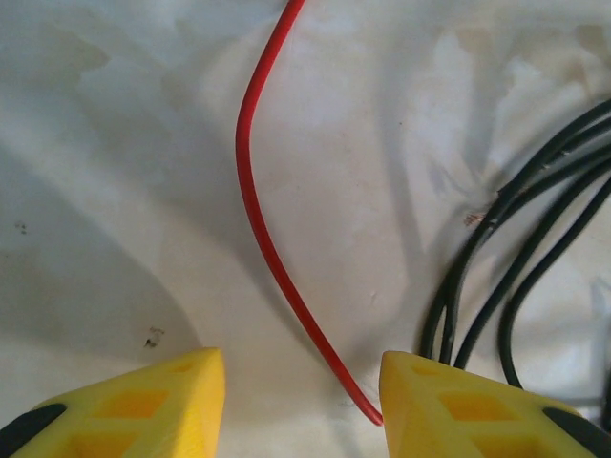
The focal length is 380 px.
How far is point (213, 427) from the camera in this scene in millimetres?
85

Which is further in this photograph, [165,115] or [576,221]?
[576,221]

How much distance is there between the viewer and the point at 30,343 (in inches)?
3.41

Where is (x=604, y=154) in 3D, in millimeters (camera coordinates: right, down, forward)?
(88, -23, 107)

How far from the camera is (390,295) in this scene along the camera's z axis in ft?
0.338

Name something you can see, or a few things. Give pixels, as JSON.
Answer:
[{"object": "red cable", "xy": [250, 191]}]

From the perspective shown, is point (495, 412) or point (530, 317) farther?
point (530, 317)

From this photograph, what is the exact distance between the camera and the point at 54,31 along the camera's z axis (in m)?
0.079

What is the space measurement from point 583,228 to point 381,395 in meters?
0.078

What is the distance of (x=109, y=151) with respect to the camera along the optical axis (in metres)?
0.084

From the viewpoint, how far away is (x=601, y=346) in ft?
0.394

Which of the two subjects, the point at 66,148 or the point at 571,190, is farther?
the point at 571,190

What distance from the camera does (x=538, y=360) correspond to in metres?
0.116

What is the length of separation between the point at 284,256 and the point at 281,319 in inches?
0.66

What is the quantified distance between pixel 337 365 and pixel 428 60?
0.273 ft

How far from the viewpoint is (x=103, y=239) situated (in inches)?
3.42

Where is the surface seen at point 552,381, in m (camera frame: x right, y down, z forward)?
(0.080, 0.047, 0.118)

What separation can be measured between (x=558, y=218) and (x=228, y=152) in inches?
3.74
